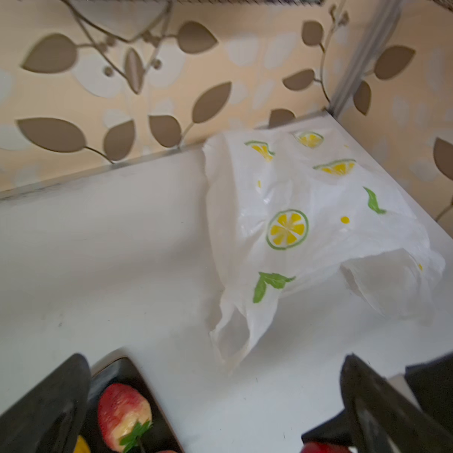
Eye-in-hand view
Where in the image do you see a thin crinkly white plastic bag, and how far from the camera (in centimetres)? (x=305, y=219), 34.6 cm
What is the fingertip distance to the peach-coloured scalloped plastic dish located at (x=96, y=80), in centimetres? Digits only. Not found
